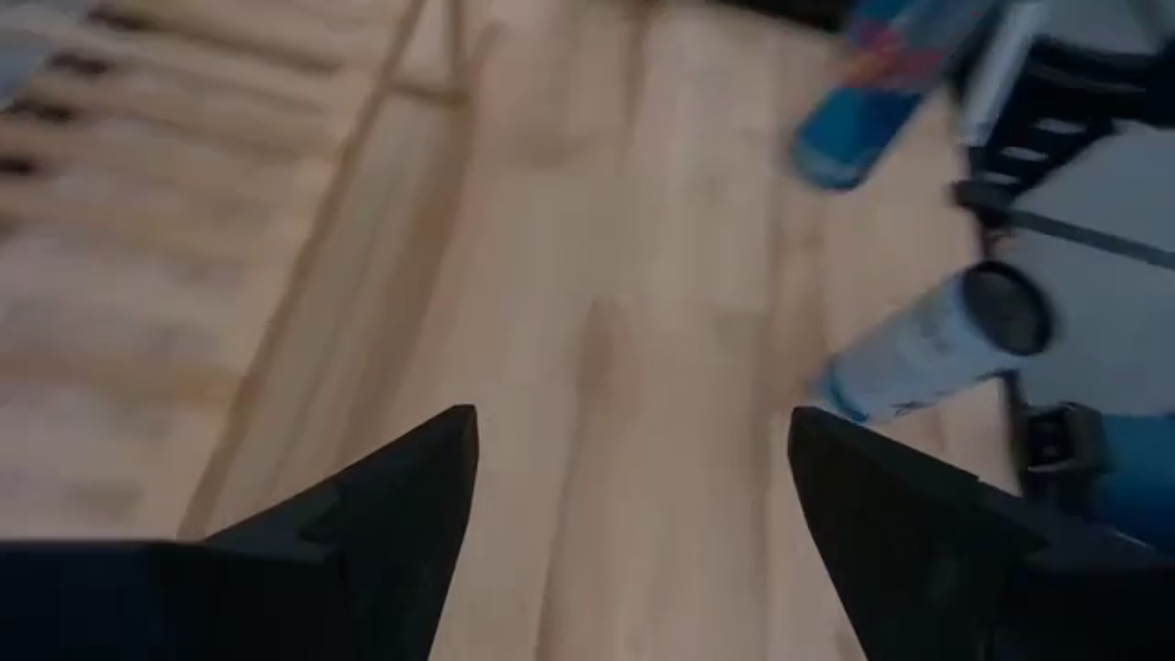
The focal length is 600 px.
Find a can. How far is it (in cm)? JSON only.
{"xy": [973, 329], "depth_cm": 29.1}
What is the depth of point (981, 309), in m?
0.296
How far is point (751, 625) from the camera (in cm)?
36.1
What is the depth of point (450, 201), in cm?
44.9
